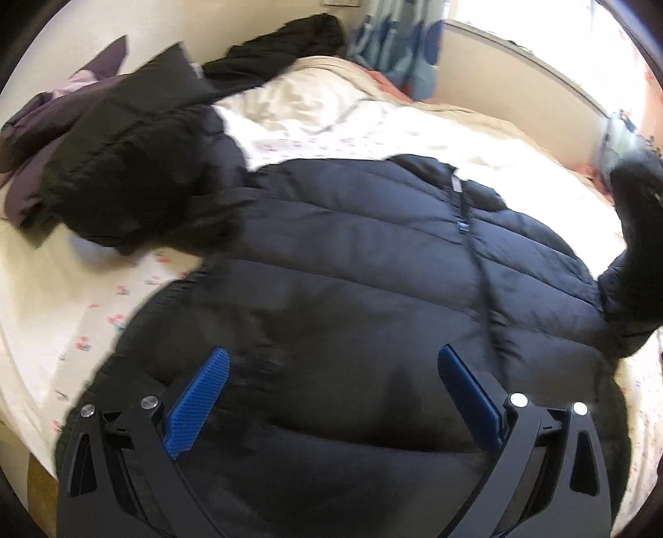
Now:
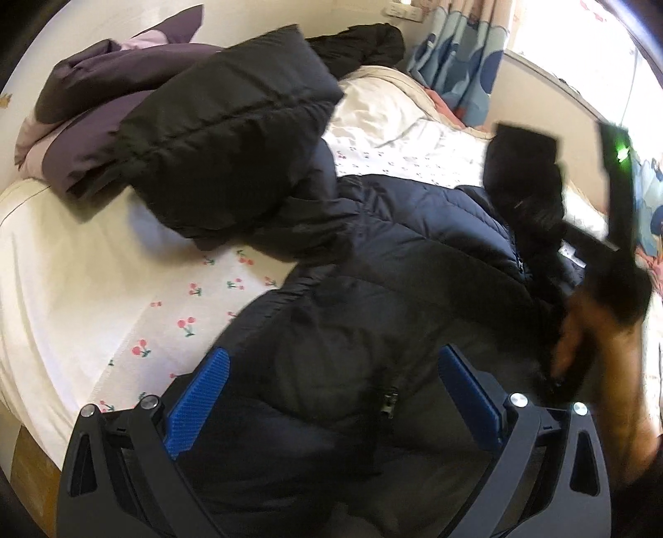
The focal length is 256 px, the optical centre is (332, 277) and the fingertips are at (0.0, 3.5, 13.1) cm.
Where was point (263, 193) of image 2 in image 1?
[156, 198]
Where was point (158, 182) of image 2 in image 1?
[72, 207]
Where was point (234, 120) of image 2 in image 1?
[114, 145]
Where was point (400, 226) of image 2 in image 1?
[303, 204]
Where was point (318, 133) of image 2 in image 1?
[197, 134]
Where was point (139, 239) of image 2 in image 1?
[79, 255]
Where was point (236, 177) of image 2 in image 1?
[129, 189]
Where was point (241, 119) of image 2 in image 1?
[119, 143]
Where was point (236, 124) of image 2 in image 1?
[116, 148]
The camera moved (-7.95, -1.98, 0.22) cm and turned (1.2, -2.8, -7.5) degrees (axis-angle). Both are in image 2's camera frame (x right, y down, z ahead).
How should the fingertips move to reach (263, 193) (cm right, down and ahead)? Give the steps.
In image 1: (156, 198)
Lens distortion: too large to triangulate
Depth by eye ≈ 18.1 cm
Right of the camera ≈ -5.2 cm
Down from the camera ≈ -6.3 cm
From the fingertips = (right, down, depth) - fingertips = (-5.2, -6.3, 18.1) - (0.0, 3.5, 13.1) = (-5.2, -9.8, 5.0) cm
Would the fingertips close on that exact spot? no
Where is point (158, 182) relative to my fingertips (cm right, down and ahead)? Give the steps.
In image 1: (72, 207)
Lens distortion: too large to triangulate
Depth by eye ≈ 12.2 cm
Right of the camera ≈ -10.7 cm
Down from the camera ≈ -5.8 cm
From the fingertips = (right, down, depth) - fingertips = (-10.7, -5.8, 12.2) - (0.0, 3.5, 13.1) = (-10.7, -9.3, -0.9) cm
Would the fingertips close on that exact spot? no
